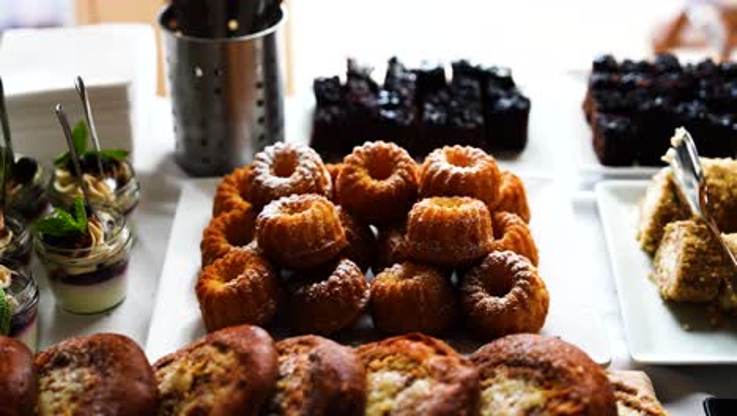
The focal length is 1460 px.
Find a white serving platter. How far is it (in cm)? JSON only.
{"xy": [544, 229], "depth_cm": 120.8}
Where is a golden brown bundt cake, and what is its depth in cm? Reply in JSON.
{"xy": [301, 230], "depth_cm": 107.7}
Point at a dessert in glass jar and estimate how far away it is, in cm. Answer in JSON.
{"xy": [85, 257], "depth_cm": 111.2}
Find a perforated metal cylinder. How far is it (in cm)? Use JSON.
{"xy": [224, 96], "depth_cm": 126.8}
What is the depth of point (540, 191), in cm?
125.4
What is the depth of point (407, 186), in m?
1.14
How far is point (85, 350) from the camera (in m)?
0.98
